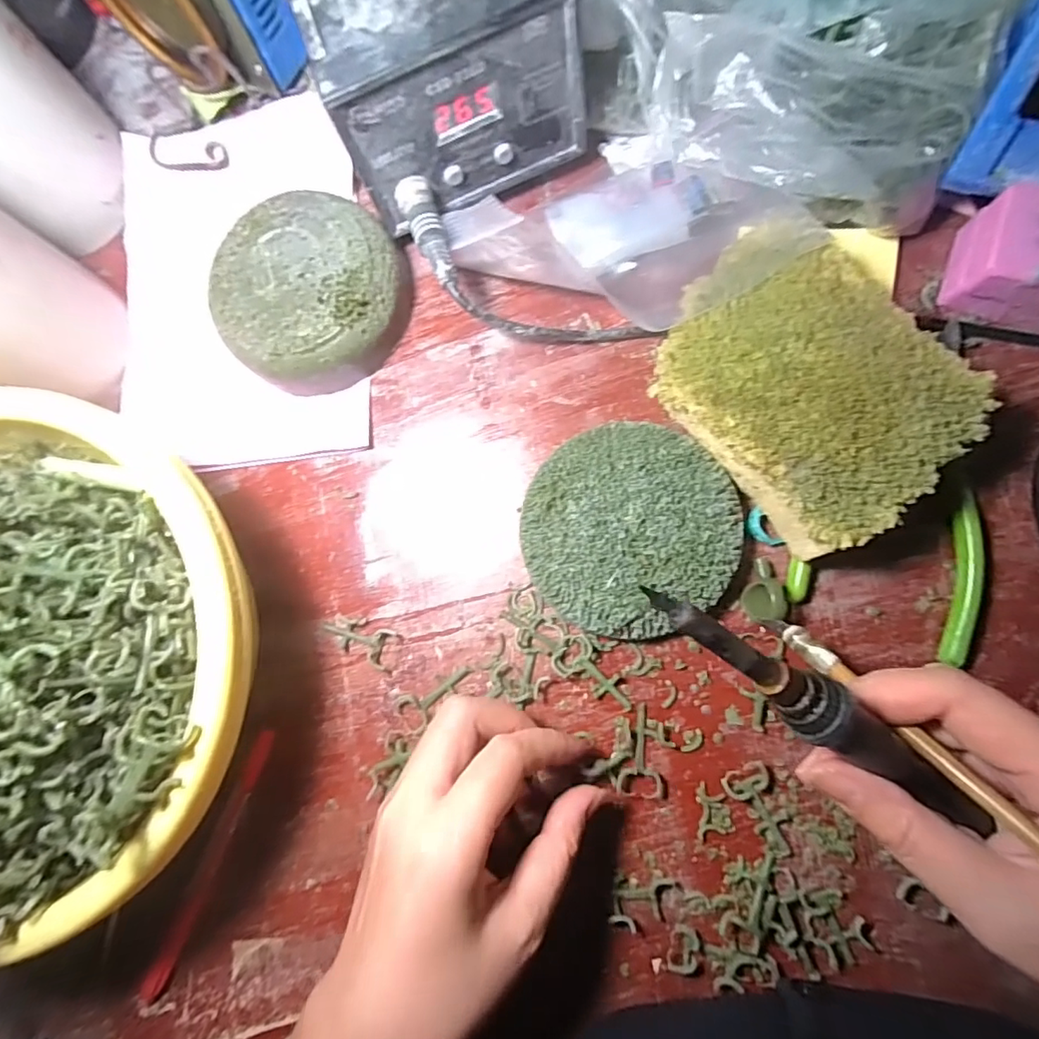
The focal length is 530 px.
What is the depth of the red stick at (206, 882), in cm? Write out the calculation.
Endpoints: (271, 731), (144, 1006)
True size ≈ 15.9 cm
Size in the image = sqrt((271 - 144)^2 + (1006 - 731)^2) = 303 px
Distance from the camera = focal length * true size / size in the image = 530 * 15.9 / 303 = 27.8 cm
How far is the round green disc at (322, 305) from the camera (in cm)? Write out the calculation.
Endpoints: (208, 293), (412, 293)
True size ≈ 11.3 cm
Size in the image = 412 - 208 = 204 px
Distance from the camera = focal length * true size / size in the image = 530 * 11.3 / 204 = 29.4 cm
